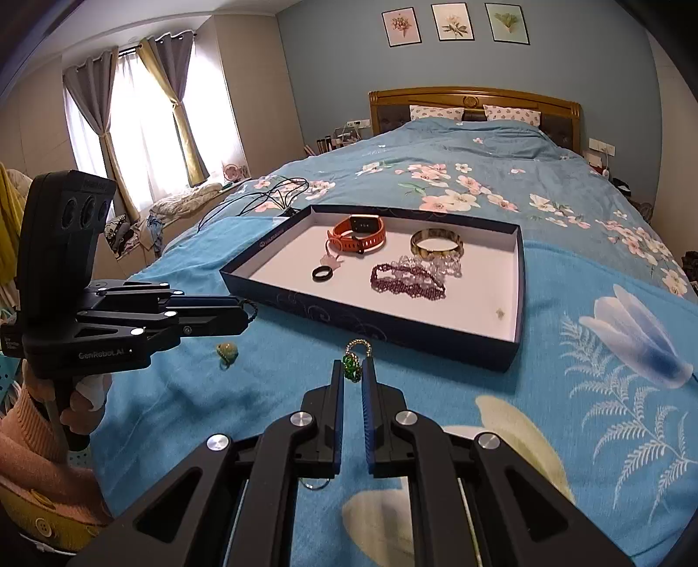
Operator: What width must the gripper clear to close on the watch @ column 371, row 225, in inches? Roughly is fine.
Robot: About 3 in.
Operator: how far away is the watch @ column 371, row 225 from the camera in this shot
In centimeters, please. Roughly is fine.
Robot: About 33 cm.
